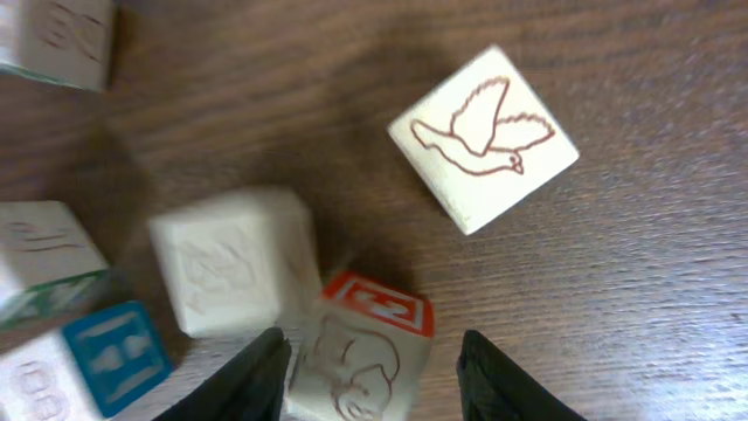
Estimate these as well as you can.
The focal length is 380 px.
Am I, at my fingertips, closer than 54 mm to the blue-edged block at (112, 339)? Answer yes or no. no
